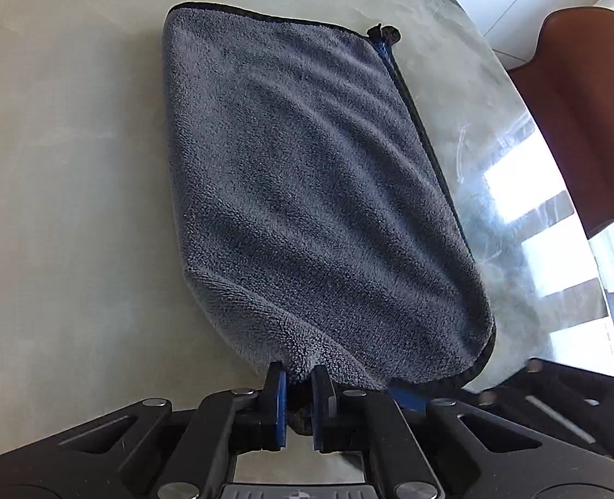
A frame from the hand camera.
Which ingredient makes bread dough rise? Yeast
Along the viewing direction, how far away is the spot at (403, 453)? Around 2.9 inches.
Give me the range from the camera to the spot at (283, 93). The camera is 10.1 inches from the spot at (283, 93).
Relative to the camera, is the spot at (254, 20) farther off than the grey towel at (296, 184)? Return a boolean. True
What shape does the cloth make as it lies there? It is roughly a rectangle with rounded corners.
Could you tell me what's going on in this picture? A black gripper is at the bottom edge of a grey, dark-edged towel, which looks bunched up near its fingers. Another dark, blurry object shows at the lower right, and part of something brown that looks like a chair is at the upper right.
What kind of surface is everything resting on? It is a smooth, shiny tabletop with a pale, marble-like look.
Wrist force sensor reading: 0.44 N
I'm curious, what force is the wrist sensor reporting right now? The wrist force sensor reads 0.44 N.
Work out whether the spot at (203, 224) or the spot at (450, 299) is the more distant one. The spot at (450, 299), it's more distant.
